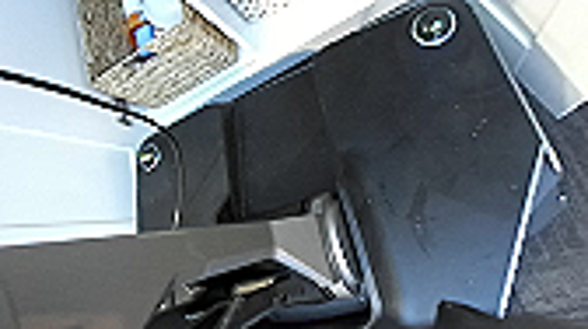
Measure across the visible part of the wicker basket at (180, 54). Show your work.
True span ≈ 38.4 cm
Edge pixels: (85, 54), (236, 54)
Span in the image = 236 − 85 = 151 px
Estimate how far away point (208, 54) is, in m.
0.725
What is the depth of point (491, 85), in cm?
37.4
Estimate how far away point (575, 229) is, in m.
0.546
